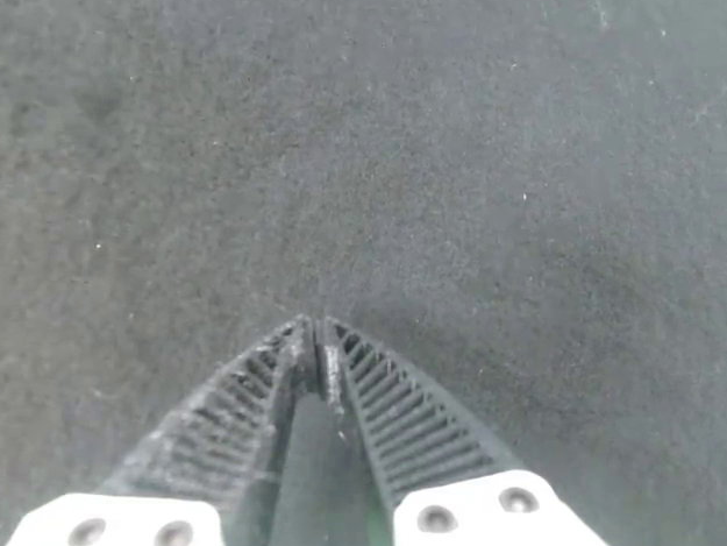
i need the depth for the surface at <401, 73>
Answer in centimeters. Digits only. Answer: 18.1
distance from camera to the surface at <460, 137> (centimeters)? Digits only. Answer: 18.0
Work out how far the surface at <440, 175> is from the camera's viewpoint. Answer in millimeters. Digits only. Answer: 175
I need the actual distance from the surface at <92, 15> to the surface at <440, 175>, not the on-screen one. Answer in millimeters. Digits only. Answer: 119
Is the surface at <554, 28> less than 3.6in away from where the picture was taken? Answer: No
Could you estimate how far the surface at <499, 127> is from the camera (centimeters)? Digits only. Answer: 18.4
